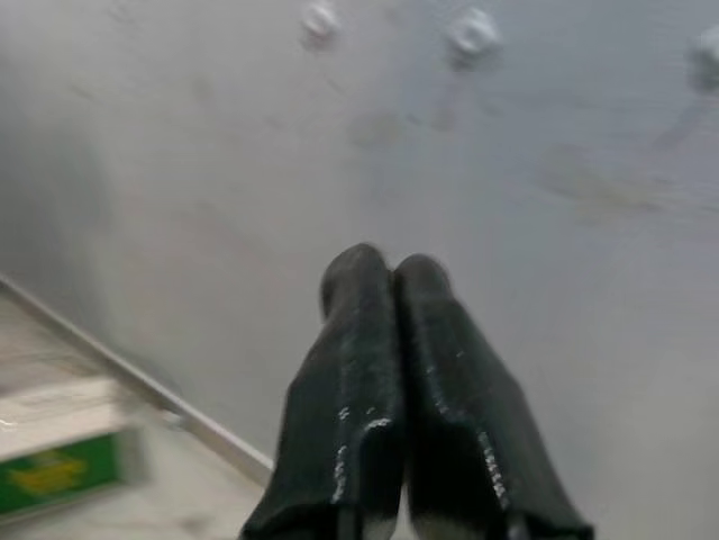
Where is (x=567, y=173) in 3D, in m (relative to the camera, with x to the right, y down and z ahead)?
(0.226, -0.098, 0.494)

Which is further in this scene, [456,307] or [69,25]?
[69,25]

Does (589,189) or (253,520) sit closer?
(253,520)

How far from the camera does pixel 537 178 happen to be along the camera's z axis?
51.2cm

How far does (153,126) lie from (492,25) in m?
0.653

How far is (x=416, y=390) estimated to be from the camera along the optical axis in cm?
6.2

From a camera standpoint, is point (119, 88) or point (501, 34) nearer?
point (501, 34)

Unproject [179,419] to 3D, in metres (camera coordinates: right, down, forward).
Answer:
(-0.445, 0.382, 1.121)

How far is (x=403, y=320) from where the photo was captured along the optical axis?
0.239ft

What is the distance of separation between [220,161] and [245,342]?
34.8 centimetres

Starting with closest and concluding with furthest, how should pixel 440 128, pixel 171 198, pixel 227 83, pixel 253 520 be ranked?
pixel 253 520 → pixel 440 128 → pixel 227 83 → pixel 171 198

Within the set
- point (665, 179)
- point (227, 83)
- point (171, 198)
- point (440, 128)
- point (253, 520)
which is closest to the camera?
point (253, 520)

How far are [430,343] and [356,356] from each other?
0.011 metres

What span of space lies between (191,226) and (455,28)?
606 mm

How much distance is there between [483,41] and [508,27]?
2.8 centimetres

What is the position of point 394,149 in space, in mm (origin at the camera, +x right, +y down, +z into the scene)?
(46, -150, 598)

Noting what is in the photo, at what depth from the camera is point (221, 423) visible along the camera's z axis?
3.402 ft

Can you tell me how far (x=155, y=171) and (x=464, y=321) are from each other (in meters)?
0.945

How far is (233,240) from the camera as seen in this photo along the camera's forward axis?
84.1 cm

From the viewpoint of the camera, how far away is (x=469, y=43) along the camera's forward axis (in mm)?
505

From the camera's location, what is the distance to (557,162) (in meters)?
0.497

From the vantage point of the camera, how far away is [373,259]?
9.0 centimetres

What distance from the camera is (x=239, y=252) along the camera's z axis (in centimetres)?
83.9
